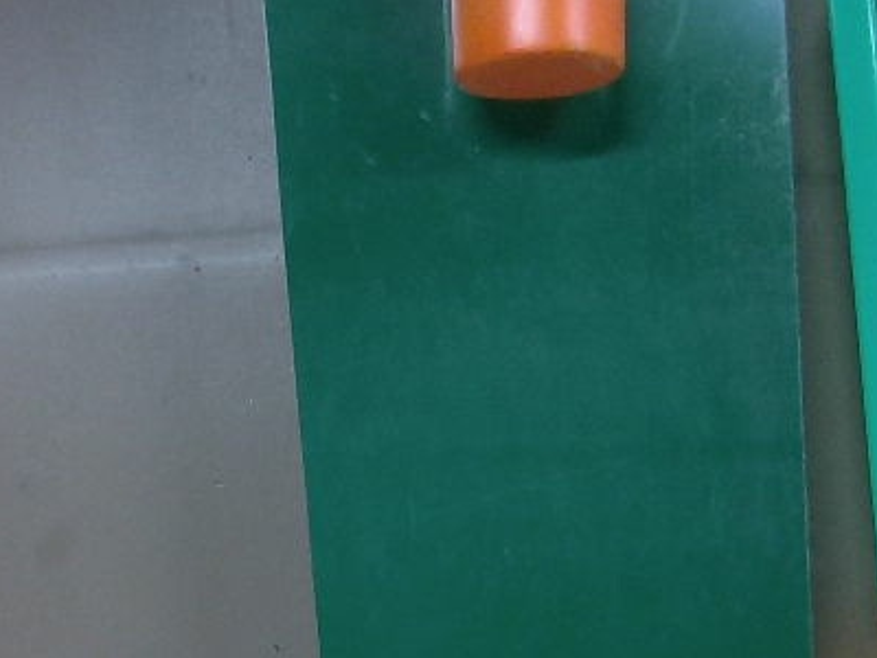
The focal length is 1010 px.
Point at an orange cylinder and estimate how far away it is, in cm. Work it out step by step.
Location: (536, 25)
Edge pixels: (452, 29), (623, 29)
Apparent size = 623 − 452 = 171 px
Real size ≈ 4.6 cm
Depth = focal length × real size / apparent size = 1010 × 4.6 / 171 = 27.2 cm
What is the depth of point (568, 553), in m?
0.305
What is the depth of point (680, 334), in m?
0.296
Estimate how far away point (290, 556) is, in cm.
38.5
